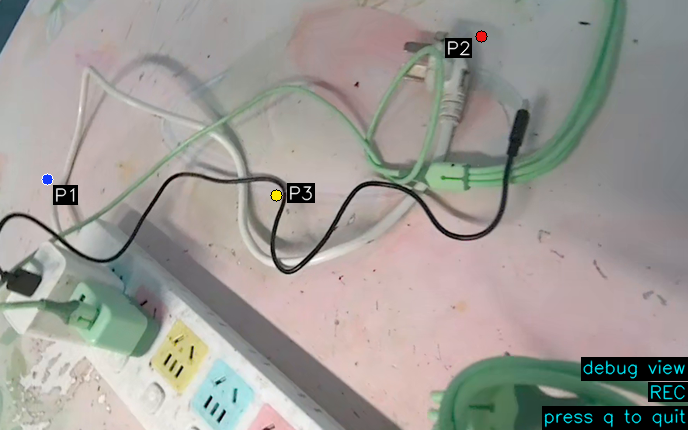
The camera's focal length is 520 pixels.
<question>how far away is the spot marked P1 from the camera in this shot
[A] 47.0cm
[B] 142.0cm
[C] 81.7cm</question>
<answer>[A] 47.0cm</answer>
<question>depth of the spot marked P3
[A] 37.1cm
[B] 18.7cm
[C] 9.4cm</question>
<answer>[A] 37.1cm</answer>
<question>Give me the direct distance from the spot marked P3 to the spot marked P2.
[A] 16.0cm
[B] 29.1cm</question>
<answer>[A] 16.0cm</answer>
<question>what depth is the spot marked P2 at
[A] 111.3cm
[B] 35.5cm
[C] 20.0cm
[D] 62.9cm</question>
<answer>[B] 35.5cm</answer>
